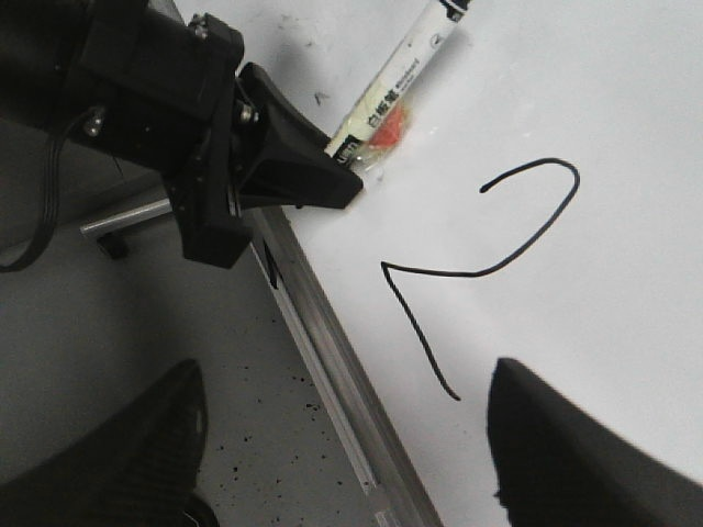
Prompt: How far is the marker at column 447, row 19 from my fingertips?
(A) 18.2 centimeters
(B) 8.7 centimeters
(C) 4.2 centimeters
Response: (A)

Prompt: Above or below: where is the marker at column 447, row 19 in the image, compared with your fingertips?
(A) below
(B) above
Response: (B)

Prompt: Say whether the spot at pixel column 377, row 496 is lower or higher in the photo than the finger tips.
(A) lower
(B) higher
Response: (A)

